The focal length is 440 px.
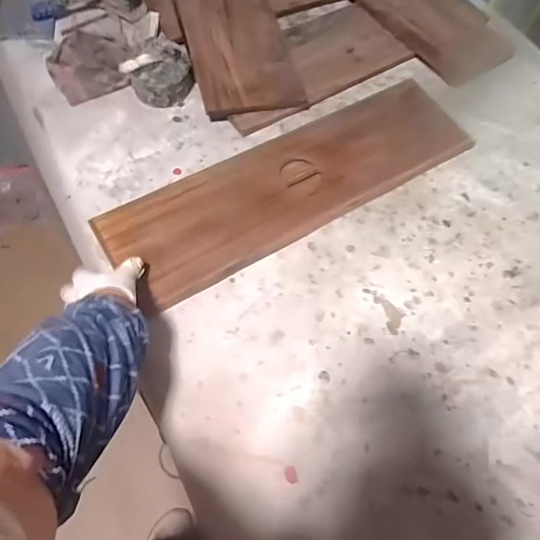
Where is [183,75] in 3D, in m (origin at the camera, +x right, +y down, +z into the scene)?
(-0.149, -0.334, 0.758)

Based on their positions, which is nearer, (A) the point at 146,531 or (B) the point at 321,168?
(B) the point at 321,168

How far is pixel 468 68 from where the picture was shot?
873 millimetres

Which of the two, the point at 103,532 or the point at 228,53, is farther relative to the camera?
the point at 103,532

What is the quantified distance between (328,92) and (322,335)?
470 millimetres

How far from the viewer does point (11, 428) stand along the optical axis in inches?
11.77

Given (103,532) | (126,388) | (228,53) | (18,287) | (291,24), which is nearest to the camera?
(126,388)

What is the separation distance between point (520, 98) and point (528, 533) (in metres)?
0.741

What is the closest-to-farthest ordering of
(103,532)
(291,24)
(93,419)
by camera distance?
(93,419) → (291,24) → (103,532)

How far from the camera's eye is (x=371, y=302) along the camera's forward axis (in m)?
0.653

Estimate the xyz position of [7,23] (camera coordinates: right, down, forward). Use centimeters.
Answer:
(-49.2, -46.2, 82.8)

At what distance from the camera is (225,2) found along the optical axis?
2.845ft

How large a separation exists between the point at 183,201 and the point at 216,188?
2.23 inches

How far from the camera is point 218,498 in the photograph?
533mm

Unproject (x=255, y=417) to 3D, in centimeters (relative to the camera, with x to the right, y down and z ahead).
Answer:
(-1.9, 19.0, 56.9)

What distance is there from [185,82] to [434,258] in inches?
20.69

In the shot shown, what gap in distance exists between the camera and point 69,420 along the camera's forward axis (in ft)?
1.106

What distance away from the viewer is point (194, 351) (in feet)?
1.985

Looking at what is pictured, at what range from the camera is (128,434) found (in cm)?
113.3

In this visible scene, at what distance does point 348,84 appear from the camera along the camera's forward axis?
83.2cm

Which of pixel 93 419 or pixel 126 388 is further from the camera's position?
pixel 126 388

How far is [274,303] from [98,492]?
2.482 ft

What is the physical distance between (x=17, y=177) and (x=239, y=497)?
135.8 cm
